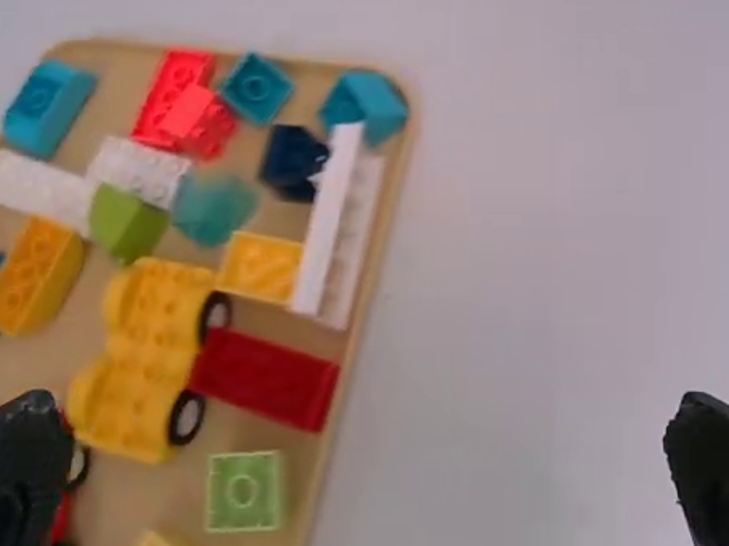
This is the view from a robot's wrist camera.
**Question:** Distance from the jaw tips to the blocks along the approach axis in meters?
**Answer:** 0.156

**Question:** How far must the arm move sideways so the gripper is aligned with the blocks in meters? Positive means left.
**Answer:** 0.046

